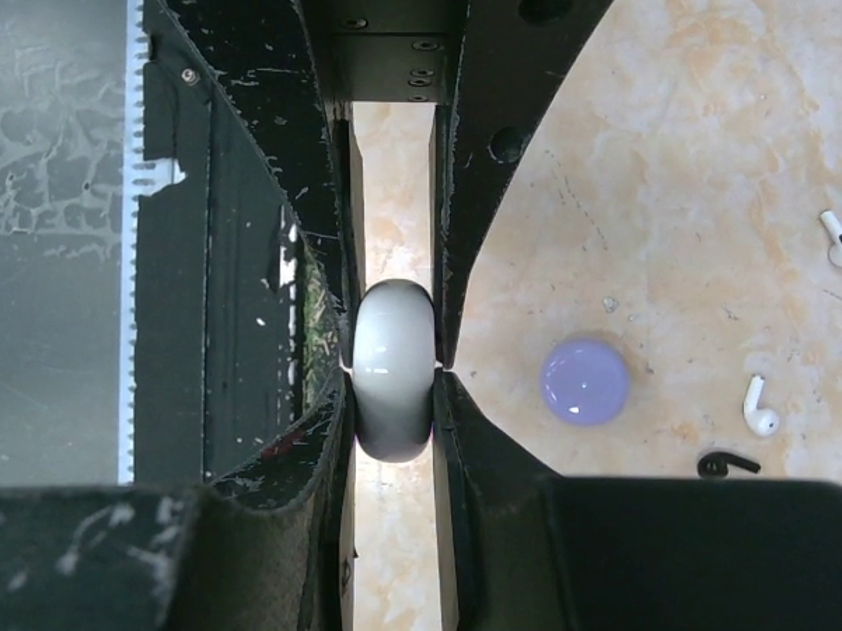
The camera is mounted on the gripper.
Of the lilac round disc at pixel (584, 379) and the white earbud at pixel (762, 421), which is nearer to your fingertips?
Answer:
the lilac round disc
